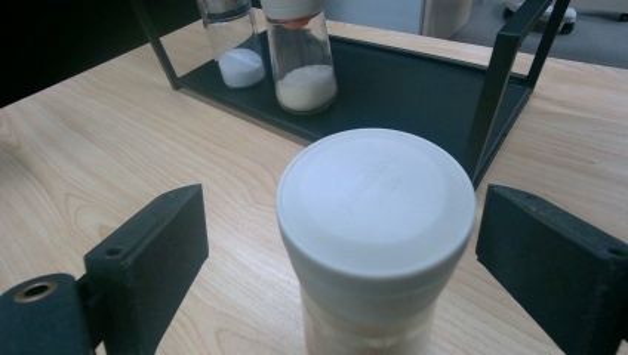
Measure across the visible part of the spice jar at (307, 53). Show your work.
Physical size ≈ 5.7 cm
Edge pixels: (271, 59), (328, 50)
Size in pixels = √((328 - 271)² + (59 - 50)²) = 58 px
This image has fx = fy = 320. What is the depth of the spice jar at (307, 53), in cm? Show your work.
Distance from the camera = focal length × physical size / size in pixels = 320 × 5.7 / 58 = 31.4 cm
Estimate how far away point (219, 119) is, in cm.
38.9
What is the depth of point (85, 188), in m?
0.33
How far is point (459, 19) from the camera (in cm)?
202.0
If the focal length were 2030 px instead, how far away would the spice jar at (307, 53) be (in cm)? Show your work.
Distance from the camera = focal length × physical size / size in pixels = 2030 × 5.7 / 58 = 199.5 cm
